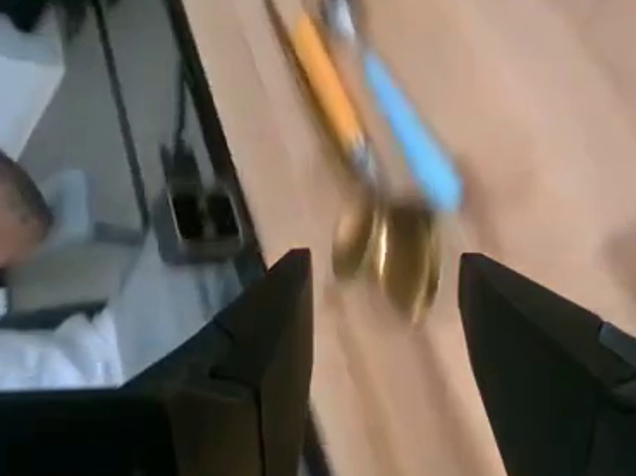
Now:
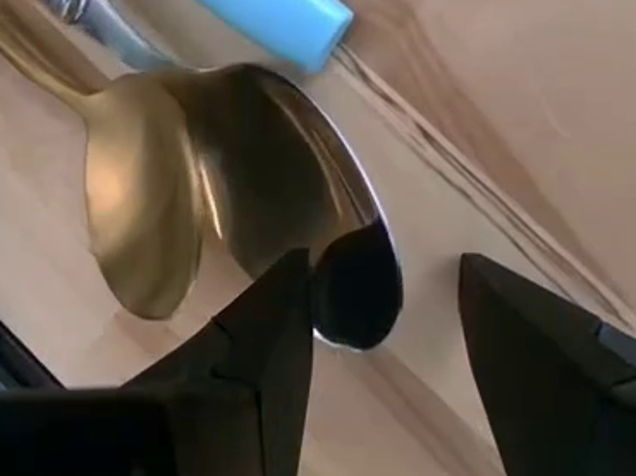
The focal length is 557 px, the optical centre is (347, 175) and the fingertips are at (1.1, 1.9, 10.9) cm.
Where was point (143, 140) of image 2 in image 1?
[362, 213]
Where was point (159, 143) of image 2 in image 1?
[366, 217]
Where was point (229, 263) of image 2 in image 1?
[378, 287]
